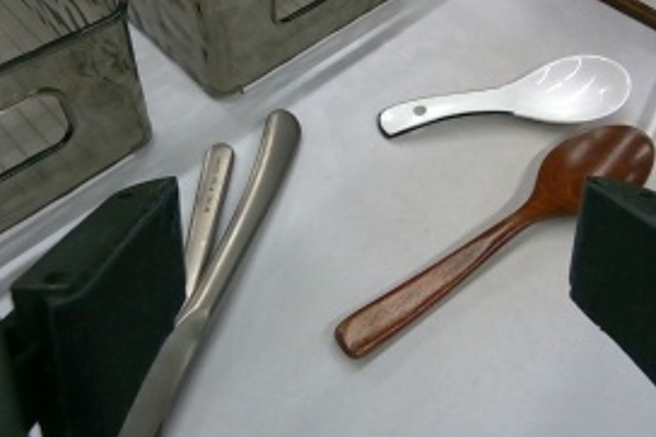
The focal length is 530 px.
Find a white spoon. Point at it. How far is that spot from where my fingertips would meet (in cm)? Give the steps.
Where the fingertips would meet: at (381, 204), depth ≈ 11.4 cm
White spoon: at (572, 90), depth ≈ 27.6 cm
Ahead = object depth − fingertip depth = 27.6 − 11.4 = 16.2 cm
Right of the fingertips ≈ 11.5 cm
Down from the fingertips ≈ -4.9 cm
Distance = √(ahead² + right² + down²) = √(16.2² + 11.5² + (-4.9)²) = 20.5 cm
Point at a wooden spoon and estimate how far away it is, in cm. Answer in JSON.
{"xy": [608, 150], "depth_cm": 24.8}
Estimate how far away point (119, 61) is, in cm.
19.4
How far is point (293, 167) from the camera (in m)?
0.246
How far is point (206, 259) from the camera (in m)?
0.213
